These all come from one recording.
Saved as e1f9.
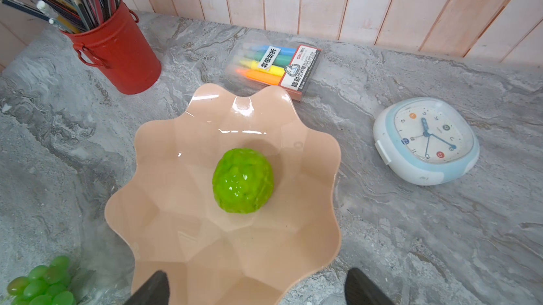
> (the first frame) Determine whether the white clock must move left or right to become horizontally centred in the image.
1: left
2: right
1: left
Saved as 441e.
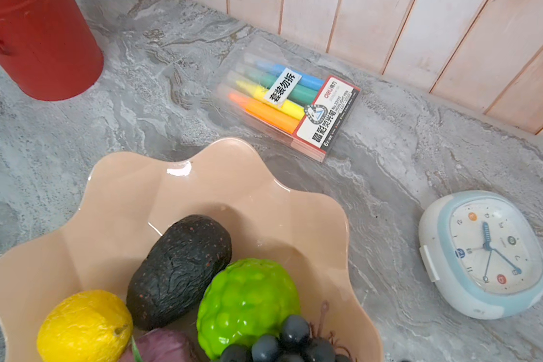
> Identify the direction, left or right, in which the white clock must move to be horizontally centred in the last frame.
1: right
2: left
2: left
